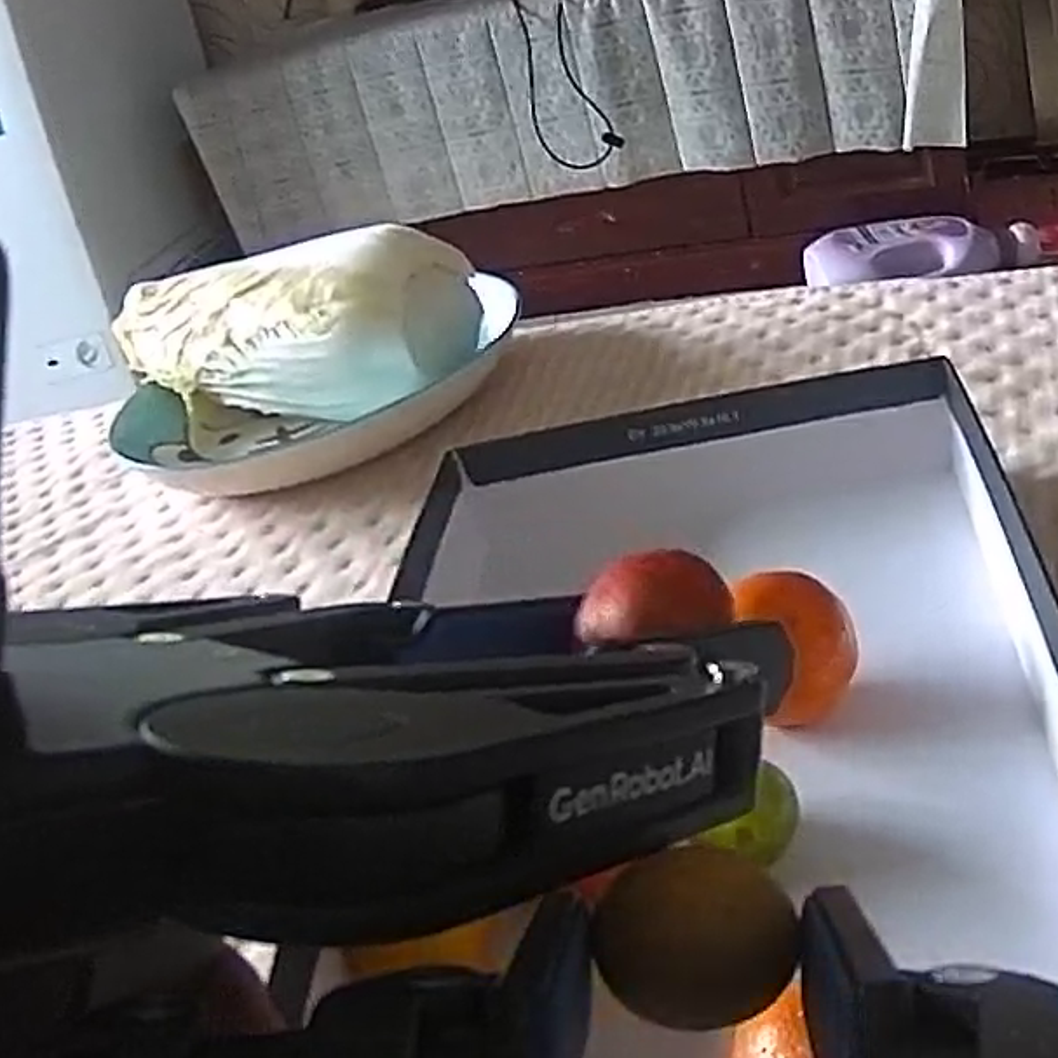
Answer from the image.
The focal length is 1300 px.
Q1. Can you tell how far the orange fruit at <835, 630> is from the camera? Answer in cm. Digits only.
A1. 32.7

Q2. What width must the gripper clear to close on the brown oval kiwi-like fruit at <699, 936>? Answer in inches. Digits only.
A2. 0.8

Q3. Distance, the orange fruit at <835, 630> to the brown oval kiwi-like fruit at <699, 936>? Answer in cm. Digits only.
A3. 20.4

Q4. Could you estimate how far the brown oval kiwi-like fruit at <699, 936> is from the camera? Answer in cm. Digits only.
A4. 12.8

